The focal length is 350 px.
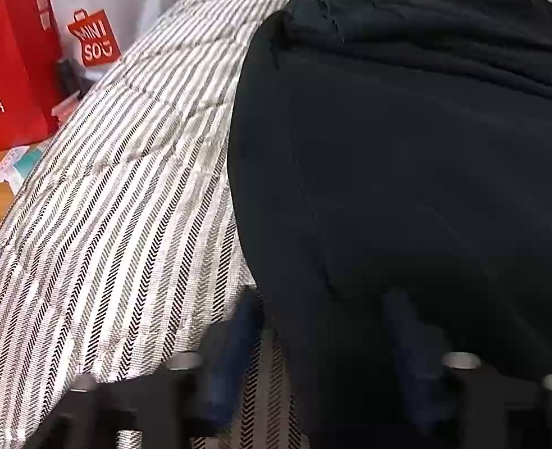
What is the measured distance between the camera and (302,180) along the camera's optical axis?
6.15 inches

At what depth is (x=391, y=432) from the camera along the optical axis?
96 mm

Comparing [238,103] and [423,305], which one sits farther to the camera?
[238,103]

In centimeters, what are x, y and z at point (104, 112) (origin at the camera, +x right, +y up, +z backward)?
(-12.2, 7.5, -21.5)

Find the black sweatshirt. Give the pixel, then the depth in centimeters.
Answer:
[467, 165], 15.8 centimeters

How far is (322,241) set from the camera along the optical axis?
137 mm

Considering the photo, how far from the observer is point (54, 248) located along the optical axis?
14.7 centimetres

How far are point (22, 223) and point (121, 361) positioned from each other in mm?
104

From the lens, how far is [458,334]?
11.1 centimetres

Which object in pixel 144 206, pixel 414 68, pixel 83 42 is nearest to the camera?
pixel 144 206

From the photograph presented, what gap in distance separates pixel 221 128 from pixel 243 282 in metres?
0.101

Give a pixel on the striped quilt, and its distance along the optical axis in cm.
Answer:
(113,210), 16.1 cm

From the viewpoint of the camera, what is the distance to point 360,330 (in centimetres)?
11.7

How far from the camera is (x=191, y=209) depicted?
161mm

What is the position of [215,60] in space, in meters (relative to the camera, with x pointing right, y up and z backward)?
(-0.050, 0.128, -0.252)

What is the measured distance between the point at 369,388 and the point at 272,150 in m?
0.115

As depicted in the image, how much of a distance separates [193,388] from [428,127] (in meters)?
0.173

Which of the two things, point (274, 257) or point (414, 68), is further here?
point (414, 68)

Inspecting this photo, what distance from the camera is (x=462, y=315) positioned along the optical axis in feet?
0.377
